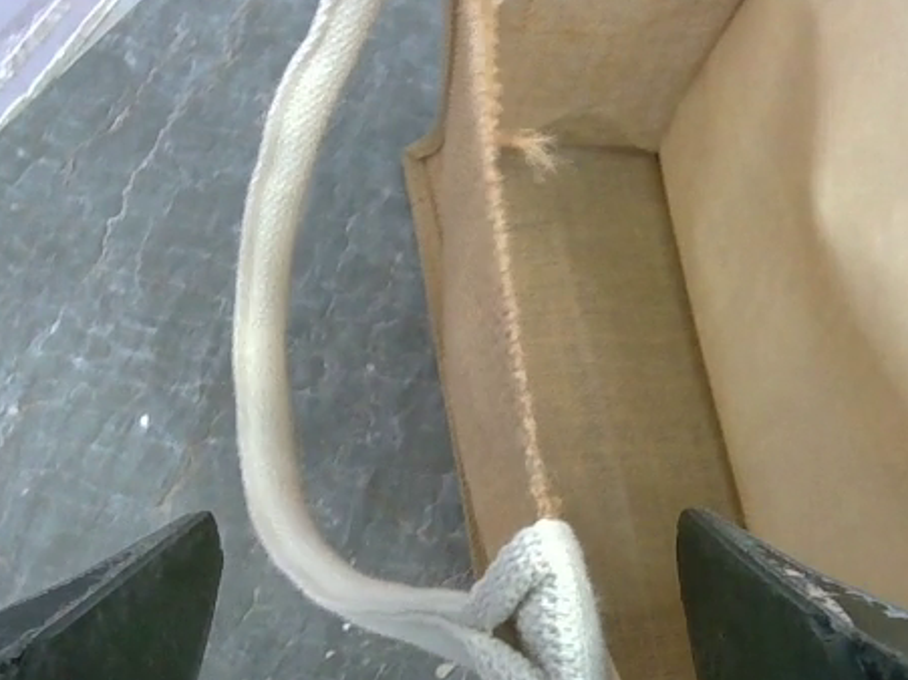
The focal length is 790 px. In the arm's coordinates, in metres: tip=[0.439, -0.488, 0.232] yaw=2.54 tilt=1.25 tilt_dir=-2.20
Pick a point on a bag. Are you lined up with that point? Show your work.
Bag: at (747, 192)
Where the gripper would land if lowered vertically: (413, 638)
Offset right in the picture ≈ 0.133 m
Offset up in the picture ≈ 0.167 m
Picture right, in the arm's axes = (cos(yaw), sin(yaw)) = (cos(2.54), sin(2.54)) = (-0.824, 0.566)
Picture up, in the arm's axes = (-sin(yaw), cos(yaw)) = (-0.566, -0.824)
Move = offset right × picture right + offset up × picture up = 0.133 × (-0.824, 0.566) + 0.167 × (-0.566, -0.824) = (-0.204, -0.062) m
New position = tip + move = (0.439, -0.488) + (-0.204, -0.062) = (0.235, -0.550) m
Length of the move = √((-0.204)² + (-0.062)²) = 0.213 m
Lined up (within 0.02 m)? 0.213 ≥ 0.02, so no
